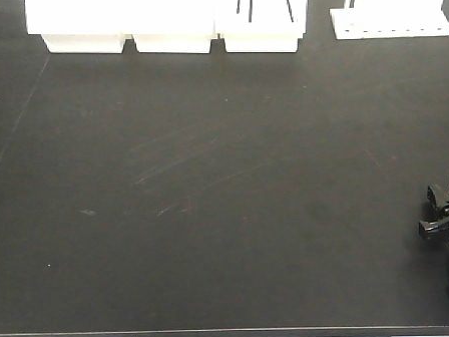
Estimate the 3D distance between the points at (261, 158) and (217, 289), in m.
0.226
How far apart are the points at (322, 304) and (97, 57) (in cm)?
63.9
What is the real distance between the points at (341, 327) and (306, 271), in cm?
8.4
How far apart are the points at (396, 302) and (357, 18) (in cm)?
59.2
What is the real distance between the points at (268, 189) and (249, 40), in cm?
33.2
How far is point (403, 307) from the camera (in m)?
0.575
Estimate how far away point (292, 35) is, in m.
0.866
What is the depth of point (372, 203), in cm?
67.2
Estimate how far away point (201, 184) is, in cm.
69.6
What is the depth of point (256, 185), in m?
0.694
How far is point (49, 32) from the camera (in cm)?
85.3
